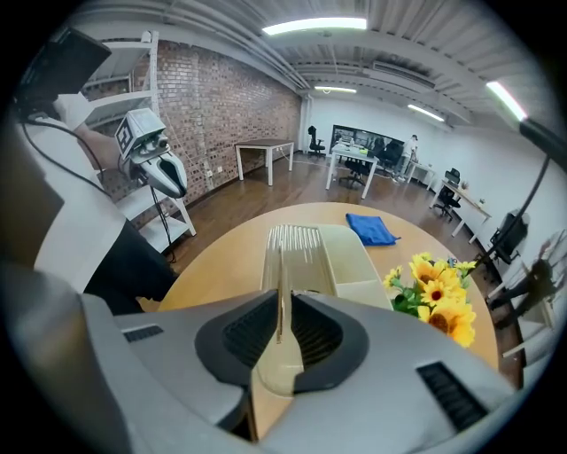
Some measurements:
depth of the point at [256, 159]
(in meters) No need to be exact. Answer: 3.00 m
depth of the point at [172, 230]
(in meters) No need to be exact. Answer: 1.22 m
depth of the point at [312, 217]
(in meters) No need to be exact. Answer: 0.45 m
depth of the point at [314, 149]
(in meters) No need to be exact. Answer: 4.62 m
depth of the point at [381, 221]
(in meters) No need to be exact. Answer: 0.46 m
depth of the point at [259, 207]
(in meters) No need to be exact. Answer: 1.90 m
